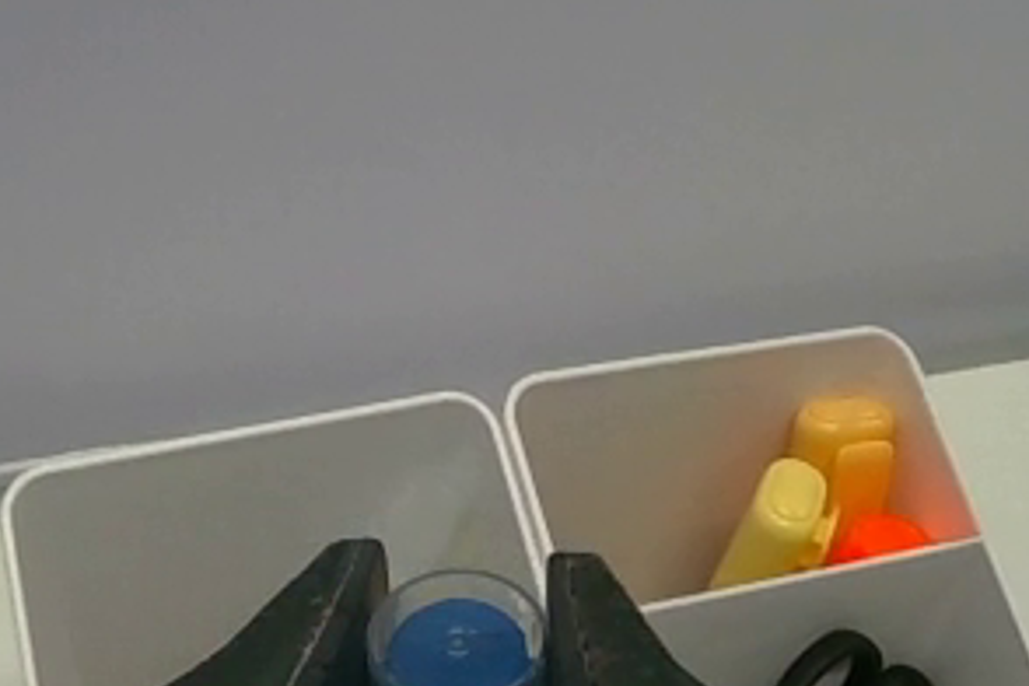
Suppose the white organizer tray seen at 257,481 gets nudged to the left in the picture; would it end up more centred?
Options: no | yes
no
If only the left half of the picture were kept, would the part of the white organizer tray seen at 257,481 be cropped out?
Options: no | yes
no
